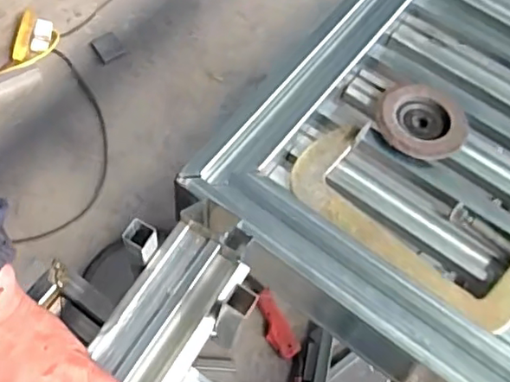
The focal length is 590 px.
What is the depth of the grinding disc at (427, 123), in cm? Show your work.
Opposite edges: (374, 122), (468, 122)
Real size ≈ 10.1 cm
Size in the image = 468 - 374 = 94 px
Distance = focal length × real size / size in the image = 590 × 10.1 / 94 = 63.4 cm
